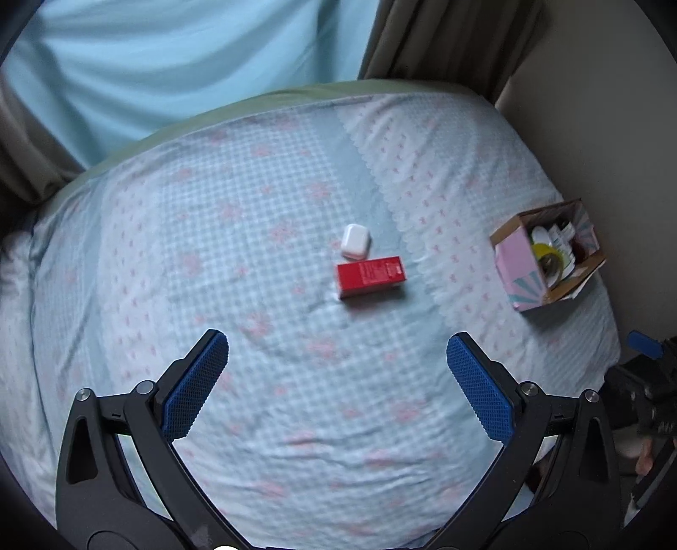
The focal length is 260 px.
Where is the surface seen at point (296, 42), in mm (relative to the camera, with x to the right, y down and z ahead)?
(-136, -708, 620)

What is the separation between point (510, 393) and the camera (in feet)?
0.199

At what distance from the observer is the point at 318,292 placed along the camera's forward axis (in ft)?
1.306

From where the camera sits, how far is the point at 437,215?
47.2 cm

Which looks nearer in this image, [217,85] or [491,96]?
[217,85]

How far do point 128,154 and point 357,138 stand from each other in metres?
0.576

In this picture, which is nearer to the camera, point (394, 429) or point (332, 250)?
point (394, 429)

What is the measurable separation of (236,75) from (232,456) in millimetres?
983

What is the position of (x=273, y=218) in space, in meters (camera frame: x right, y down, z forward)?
(-0.111, -0.072, 0.436)

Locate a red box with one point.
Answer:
(370, 273)

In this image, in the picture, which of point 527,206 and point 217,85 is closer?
point 527,206

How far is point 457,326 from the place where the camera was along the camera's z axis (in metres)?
0.398

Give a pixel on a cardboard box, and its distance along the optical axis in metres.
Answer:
(513,258), 0.404 metres

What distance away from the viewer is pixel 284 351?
0.360 m

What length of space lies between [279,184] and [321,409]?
38.9 cm

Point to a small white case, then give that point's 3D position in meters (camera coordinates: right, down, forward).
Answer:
(354, 240), at (0.027, -0.032, 0.423)

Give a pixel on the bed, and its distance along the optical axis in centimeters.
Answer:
(262, 212), 43.8 centimeters

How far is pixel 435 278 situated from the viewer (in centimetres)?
42.7

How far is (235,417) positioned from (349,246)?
32.3 centimetres

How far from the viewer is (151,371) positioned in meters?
0.315

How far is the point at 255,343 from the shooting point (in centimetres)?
36.0
